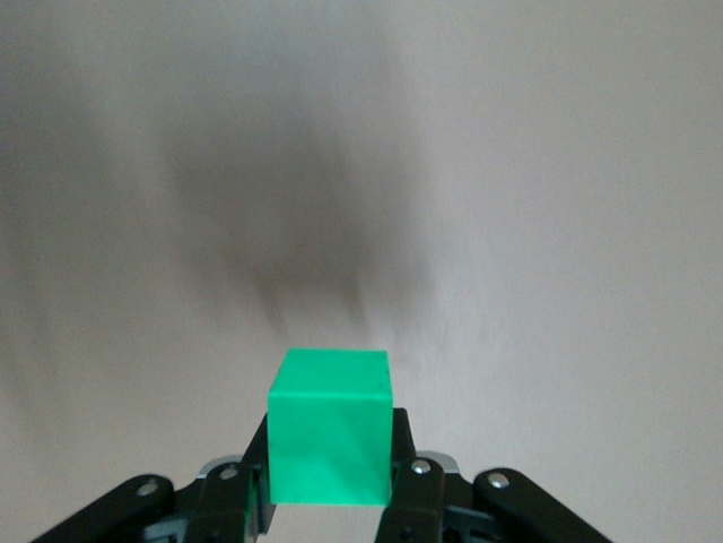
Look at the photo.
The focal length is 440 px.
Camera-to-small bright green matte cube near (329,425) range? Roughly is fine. It's about 12 cm away.
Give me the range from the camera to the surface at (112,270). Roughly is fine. About 23 cm.
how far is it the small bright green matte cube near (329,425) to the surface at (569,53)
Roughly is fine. Just about 21 cm.
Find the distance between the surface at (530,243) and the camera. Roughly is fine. Roughly 22 cm from the viewpoint.
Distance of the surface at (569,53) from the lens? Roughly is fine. Looks like 21 cm.
